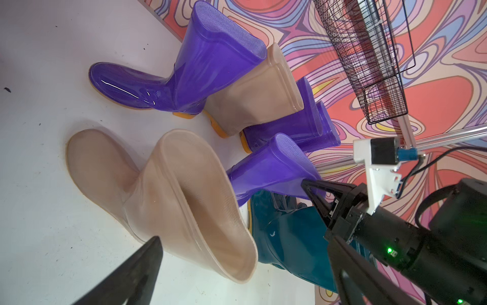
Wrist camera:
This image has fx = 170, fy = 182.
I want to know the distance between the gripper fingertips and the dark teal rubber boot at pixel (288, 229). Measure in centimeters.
~39.7 cm
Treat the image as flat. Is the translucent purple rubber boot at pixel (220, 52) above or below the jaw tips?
Above
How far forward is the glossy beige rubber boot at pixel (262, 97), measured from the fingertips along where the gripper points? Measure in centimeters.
~38.1 cm
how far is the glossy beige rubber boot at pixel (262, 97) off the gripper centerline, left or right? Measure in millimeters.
Right by 48 mm
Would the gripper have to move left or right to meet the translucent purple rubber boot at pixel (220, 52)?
Left
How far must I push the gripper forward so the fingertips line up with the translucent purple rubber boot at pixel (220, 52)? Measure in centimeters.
~26.1 cm
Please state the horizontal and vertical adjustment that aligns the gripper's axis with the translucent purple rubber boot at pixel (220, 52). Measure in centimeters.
Left by 3.9 cm, up by 9.6 cm
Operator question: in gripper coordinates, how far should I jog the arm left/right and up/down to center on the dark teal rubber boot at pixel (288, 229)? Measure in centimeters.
Right by 11.6 cm, down by 28.8 cm
